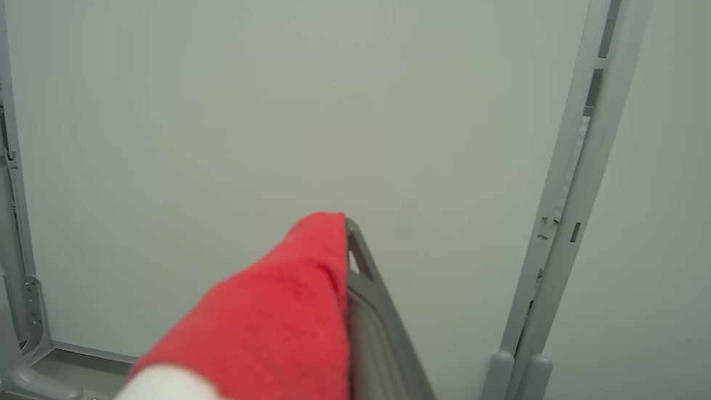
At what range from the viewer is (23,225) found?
24.87 inches

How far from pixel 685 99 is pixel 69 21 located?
3.211ft

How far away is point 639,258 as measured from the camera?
620 mm

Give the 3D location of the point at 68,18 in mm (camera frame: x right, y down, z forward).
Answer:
(-478, -305, 533)

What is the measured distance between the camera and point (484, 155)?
0.591 meters

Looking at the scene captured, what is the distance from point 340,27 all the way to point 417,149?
8.81 inches

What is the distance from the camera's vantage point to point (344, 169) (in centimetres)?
60.0

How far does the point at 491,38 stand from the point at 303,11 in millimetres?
282

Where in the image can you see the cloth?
(277, 329)

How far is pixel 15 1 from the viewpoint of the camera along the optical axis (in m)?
0.525

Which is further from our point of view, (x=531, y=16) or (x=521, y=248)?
(x=521, y=248)

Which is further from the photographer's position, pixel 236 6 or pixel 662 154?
pixel 662 154

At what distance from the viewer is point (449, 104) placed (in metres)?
0.571

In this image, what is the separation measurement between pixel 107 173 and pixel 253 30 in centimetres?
37.5

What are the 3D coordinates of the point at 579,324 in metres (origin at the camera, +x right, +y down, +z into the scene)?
(0.388, 0.218, 0.652)

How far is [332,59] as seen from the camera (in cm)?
55.1

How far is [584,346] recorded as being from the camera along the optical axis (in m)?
0.662
